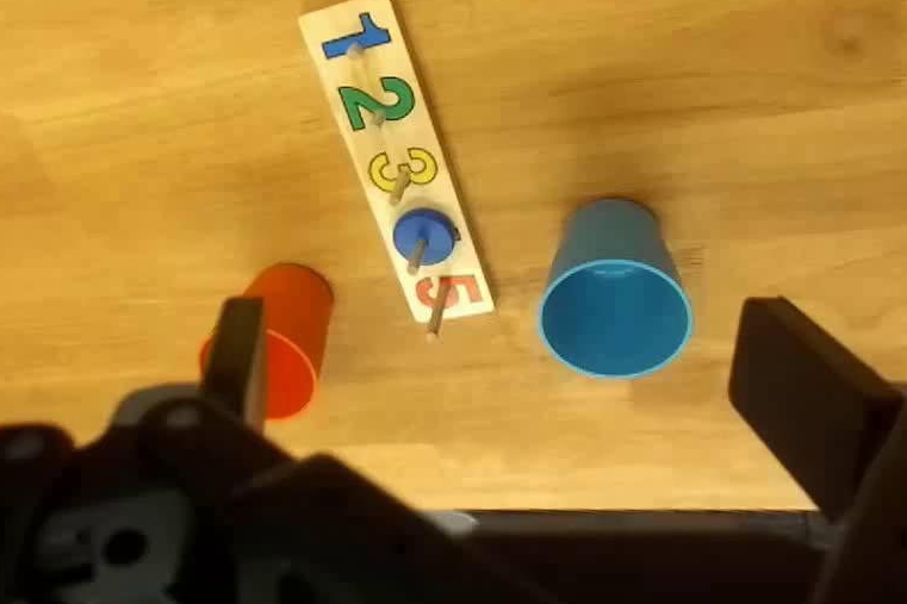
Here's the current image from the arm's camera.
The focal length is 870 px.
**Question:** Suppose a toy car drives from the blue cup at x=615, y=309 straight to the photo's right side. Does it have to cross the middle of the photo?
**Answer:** no

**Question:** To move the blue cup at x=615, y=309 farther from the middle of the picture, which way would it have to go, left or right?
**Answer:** right

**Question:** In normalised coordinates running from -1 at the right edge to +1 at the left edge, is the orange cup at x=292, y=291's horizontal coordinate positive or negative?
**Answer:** positive

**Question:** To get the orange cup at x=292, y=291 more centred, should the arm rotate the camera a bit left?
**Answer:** yes

